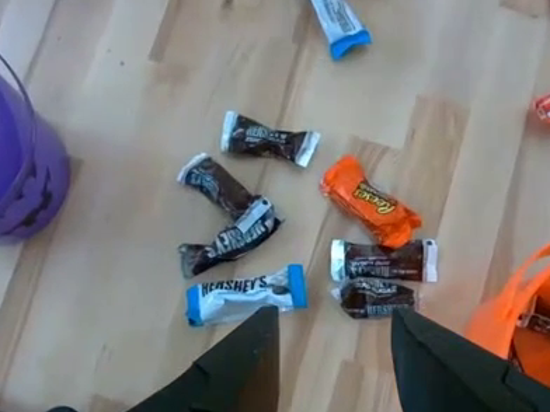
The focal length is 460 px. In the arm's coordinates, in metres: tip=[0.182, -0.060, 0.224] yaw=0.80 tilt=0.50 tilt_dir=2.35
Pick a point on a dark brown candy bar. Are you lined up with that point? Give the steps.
Dark brown candy bar: at (253, 139)
Spot straight below the gripper: (307, 319)
Gap right in the image ~ -0.041 m
Gap up in the image ~ 0.136 m
Image right, in the arm's axes = (cos(yaw), sin(yaw)) = (cos(0.80), sin(0.80)) = (0.697, 0.717)
Image up, in the arm's axes = (-sin(yaw), cos(yaw)) = (-0.717, 0.697)
Move = gap right * image right + gap up * image up = -0.041 * (0.697, 0.717) + 0.136 * (-0.717, 0.697) = (-0.126, 0.065) m
Goal = tip + move = (0.182, -0.060) + (-0.126, 0.065) = (0.056, 0.005) m
Length of the move = sqrt((-0.126)**2 + 0.065**2) = 0.142 m
Lined up (within 0.02 m)? 0.142 >= 0.02, so no
